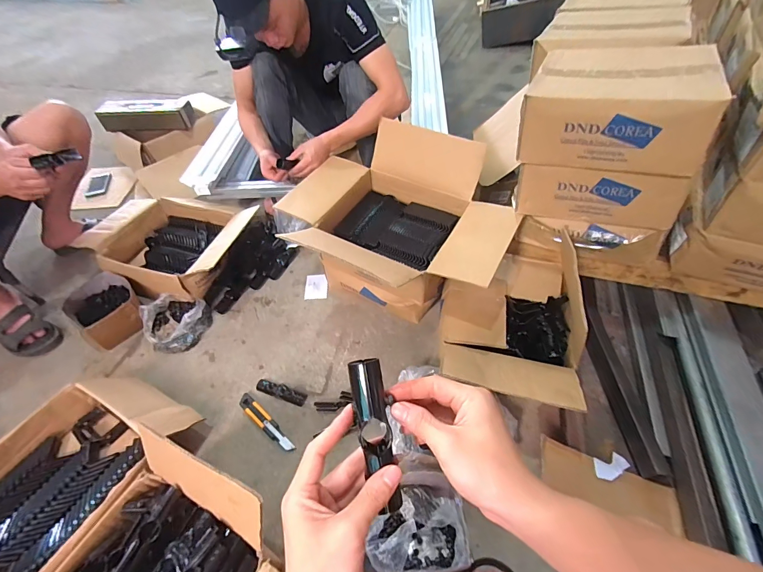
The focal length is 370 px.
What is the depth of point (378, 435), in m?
0.326
